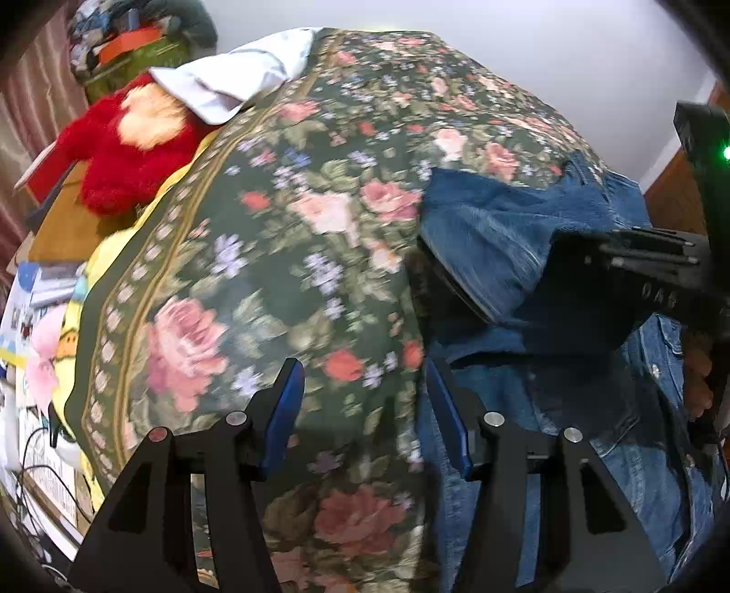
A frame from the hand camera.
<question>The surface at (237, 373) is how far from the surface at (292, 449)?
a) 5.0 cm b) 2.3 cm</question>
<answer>a</answer>
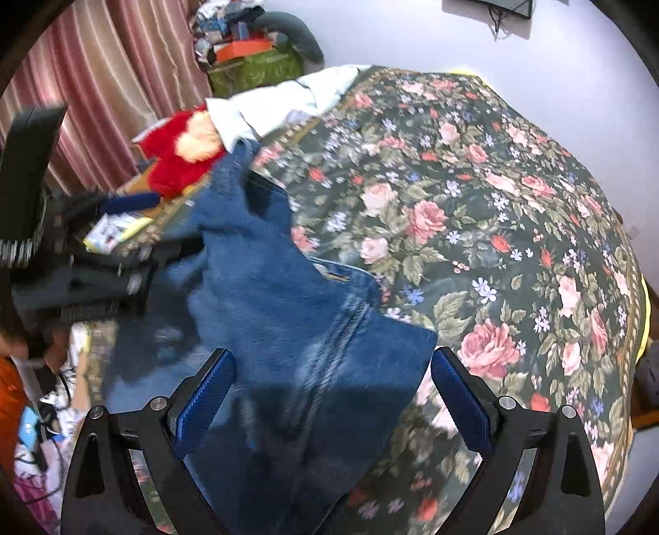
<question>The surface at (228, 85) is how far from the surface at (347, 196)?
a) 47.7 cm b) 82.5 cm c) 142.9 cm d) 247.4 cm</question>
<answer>c</answer>
